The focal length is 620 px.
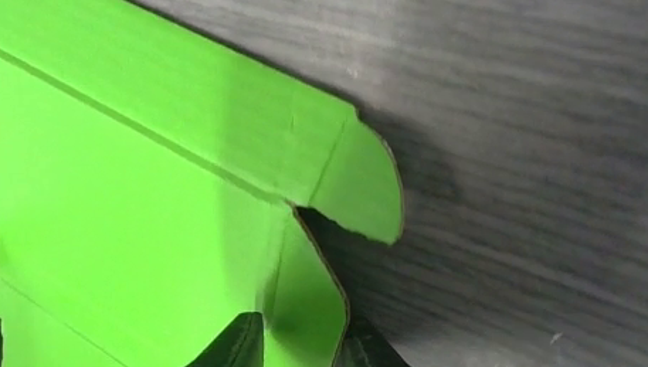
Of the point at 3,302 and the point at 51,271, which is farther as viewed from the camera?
the point at 3,302

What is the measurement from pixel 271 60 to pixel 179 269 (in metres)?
0.066

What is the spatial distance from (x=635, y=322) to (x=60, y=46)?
14.1 cm

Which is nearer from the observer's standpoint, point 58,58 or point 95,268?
point 58,58

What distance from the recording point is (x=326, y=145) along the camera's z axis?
124mm

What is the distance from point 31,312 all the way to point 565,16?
0.670ft

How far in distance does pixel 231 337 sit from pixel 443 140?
5.7 centimetres

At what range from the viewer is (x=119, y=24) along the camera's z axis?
0.143 m

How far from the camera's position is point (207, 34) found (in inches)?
5.31

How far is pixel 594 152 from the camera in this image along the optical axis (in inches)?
4.09

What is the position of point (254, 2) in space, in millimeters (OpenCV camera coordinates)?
(-14, -36, 126)

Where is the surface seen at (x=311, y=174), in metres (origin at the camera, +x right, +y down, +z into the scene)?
(-0.003, -0.002, 0.127)

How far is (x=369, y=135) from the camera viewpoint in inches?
4.69

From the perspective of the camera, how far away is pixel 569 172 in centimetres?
10.7

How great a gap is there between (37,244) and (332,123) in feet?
0.411

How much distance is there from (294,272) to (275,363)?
0.030 meters

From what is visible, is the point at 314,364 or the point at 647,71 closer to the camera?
the point at 647,71

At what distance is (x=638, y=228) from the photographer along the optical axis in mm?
105

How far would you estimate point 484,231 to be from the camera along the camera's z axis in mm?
120

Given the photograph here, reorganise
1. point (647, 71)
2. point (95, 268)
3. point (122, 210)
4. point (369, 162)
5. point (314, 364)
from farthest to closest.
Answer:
point (95, 268), point (122, 210), point (314, 364), point (369, 162), point (647, 71)

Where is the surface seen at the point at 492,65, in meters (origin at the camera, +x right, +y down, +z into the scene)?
(0.029, -0.020, 0.107)

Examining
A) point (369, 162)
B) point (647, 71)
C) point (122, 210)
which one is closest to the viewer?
point (647, 71)

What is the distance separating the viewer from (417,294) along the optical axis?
134 millimetres
